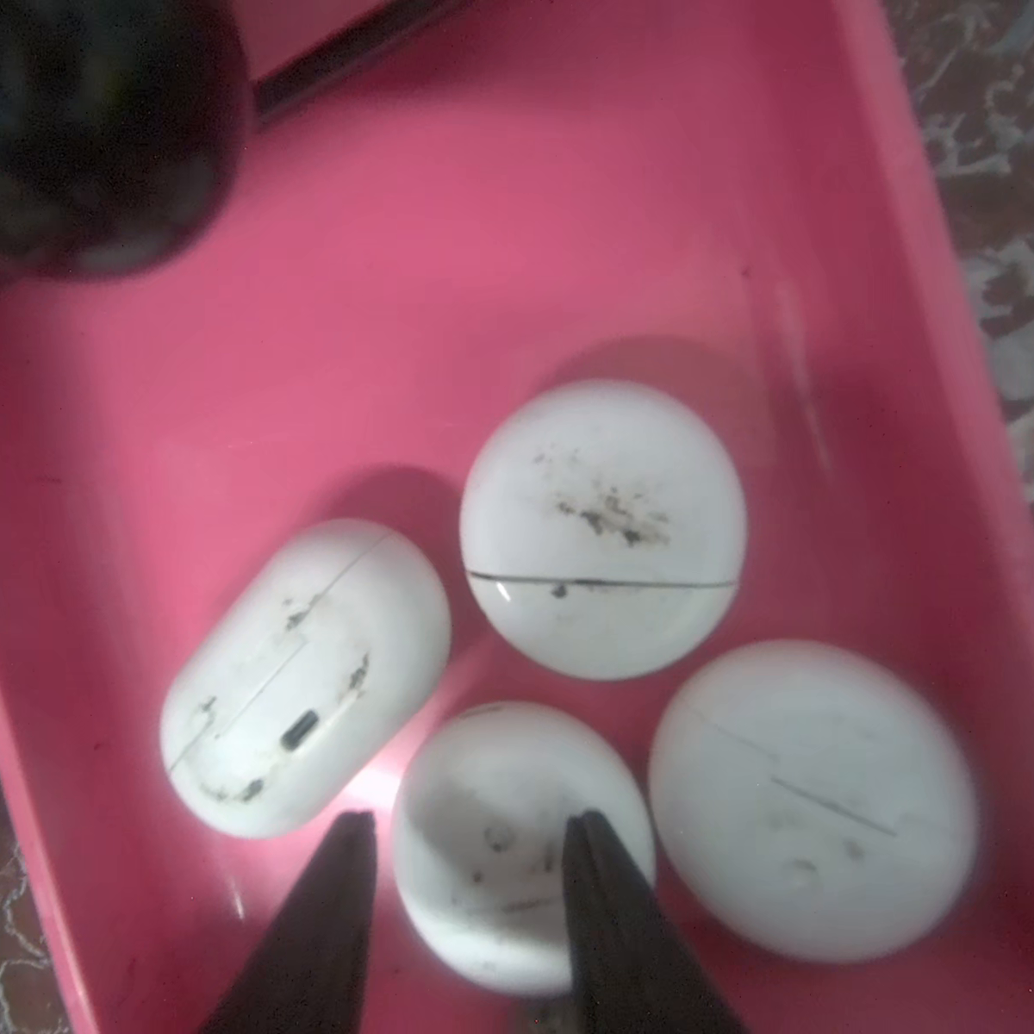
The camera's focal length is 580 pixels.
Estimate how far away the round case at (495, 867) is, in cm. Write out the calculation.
Actual size ≈ 4.6 cm
Edges: (432, 951), (596, 735)
Size in the image = √((596 − 432)² + (951 − 735)²) = 271 px
Depth = focal length × actual size / size in the image = 580 × 4.6 / 271 = 9.8 cm
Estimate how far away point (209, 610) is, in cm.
13.4
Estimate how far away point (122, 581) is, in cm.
13.4
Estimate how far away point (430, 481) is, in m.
0.123
